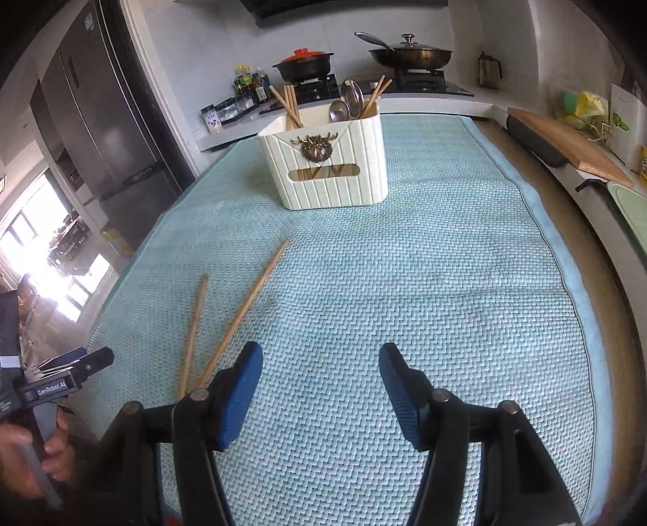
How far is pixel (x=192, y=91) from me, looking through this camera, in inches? about 26.8 inches
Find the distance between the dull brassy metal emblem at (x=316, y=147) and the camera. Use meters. about 0.273 meters
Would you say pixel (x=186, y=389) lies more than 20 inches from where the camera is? no
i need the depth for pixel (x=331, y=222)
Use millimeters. about 329 millimeters
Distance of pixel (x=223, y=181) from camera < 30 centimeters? no
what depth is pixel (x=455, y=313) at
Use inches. about 8.1 inches
